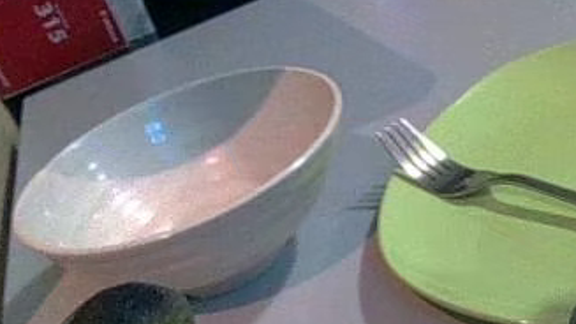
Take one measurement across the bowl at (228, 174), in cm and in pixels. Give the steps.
Real size ≈ 13.1 cm
Opposite edges: (35, 252), (339, 131)
Apparent size = sqrt((339 - 35)^2 + (252 - 131)^2) = 327 px
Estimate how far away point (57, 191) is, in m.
0.35
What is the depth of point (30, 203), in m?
0.33
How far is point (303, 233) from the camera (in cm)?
35.9
